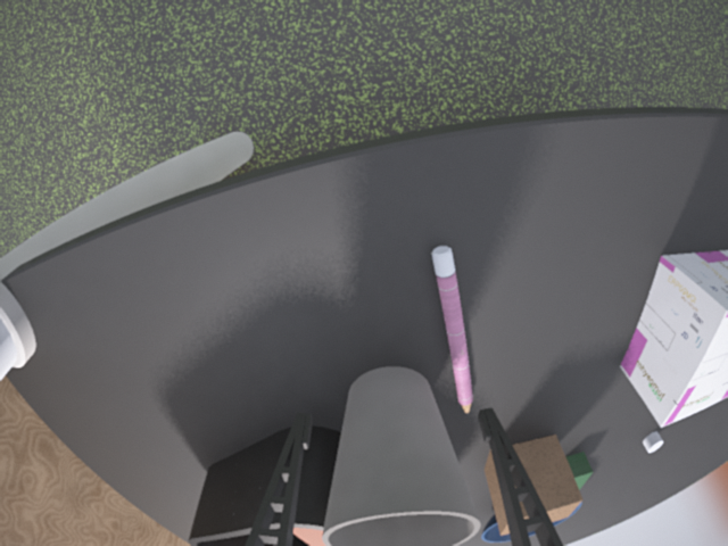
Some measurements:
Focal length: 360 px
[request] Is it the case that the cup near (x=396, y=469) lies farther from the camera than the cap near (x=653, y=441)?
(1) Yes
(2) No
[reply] 2
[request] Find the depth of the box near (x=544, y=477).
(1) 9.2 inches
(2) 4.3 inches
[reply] 1
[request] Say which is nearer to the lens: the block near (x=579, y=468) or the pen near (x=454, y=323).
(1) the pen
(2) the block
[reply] 1
